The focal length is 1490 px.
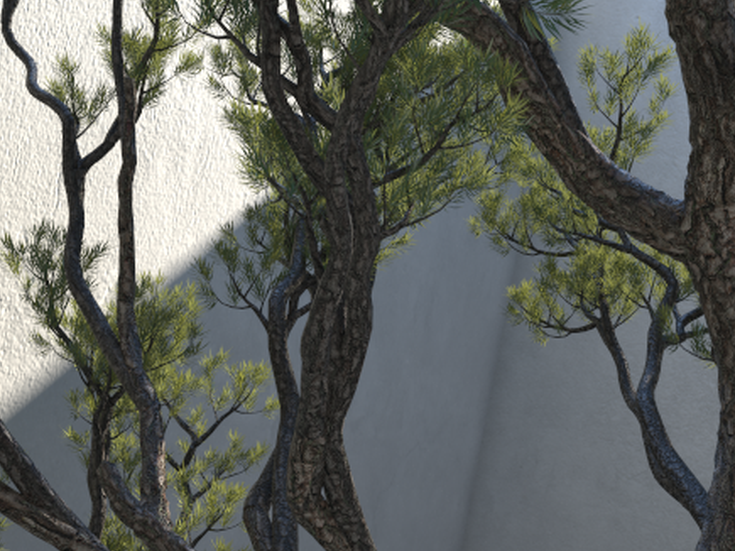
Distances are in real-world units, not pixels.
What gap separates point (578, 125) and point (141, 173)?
1712 millimetres

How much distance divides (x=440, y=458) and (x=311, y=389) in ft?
11.0

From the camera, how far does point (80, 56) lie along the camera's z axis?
10.6 feet

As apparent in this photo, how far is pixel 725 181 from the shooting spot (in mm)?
1781

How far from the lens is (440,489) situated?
4885 mm

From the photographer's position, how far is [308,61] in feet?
4.86

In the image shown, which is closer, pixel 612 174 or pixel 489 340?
pixel 612 174

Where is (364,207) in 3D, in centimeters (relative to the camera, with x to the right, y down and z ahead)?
(0, -7, 155)

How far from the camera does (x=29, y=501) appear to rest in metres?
1.86

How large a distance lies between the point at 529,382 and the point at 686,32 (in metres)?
3.39

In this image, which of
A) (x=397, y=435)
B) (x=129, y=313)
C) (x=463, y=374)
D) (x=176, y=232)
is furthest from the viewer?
(x=463, y=374)

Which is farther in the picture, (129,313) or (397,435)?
(397,435)

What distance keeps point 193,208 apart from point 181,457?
0.60m

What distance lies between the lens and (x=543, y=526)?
4946 millimetres

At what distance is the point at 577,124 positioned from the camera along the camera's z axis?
1.90 m

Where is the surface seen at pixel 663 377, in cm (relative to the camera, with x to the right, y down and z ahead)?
(97, 33, 483)

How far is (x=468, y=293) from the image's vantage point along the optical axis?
16.1 ft

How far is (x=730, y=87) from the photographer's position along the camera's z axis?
1.72 metres

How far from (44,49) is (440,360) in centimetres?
200

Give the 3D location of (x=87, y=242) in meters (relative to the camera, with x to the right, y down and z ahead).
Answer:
(-0.60, -0.07, 3.30)

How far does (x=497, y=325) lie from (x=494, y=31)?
3.29m

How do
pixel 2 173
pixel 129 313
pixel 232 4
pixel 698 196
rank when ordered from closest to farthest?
pixel 232 4
pixel 698 196
pixel 129 313
pixel 2 173

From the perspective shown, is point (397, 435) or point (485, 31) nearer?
point (485, 31)
